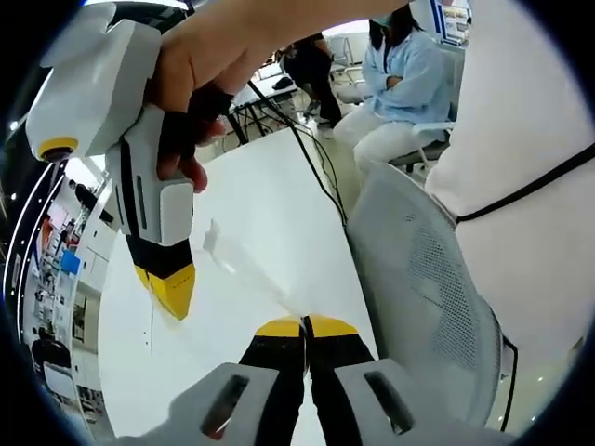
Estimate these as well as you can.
Point x=403, y=78 or point x=264, y=86: which one is farther away from the camera?
point x=264, y=86
What's the distance from my viewpoint to point x=441, y=126? (Unit: inches) Round it.
approximately 24in
How far apart are point x=441, y=126 and point x=264, y=86 in real space, point to point? (Unit: inches) Round it.
approximately 31in
how far away is point x=207, y=190 from the camera in this shot
(Unit: inches) Round it.
approximately 24in
Give me the depth of point x=223, y=98. (Unit: inches) Round it.
approximately 4in
